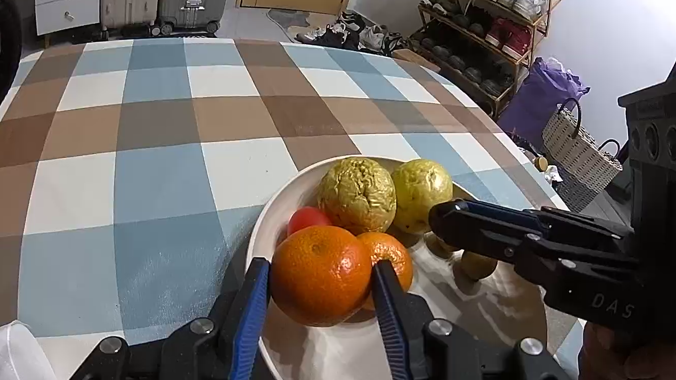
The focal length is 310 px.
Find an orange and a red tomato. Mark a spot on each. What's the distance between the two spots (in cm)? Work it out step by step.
Orange: at (322, 267), depth ≈ 10.8 cm
Red tomato: at (305, 217), depth ≈ 16.1 cm
Offset in the image plane ≈ 1.5 cm
Depth offset = 16.1 - 10.8 = 5.3 cm
Straight-line distance = √(offset in the image plane² + depth offset²) = √(1.5² + 5.3²) = 5.5 cm
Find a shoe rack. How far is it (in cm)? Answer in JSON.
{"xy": [539, 26], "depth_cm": 111.8}
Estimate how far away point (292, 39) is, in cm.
165.1
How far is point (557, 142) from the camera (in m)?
0.860
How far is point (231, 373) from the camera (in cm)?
6.6
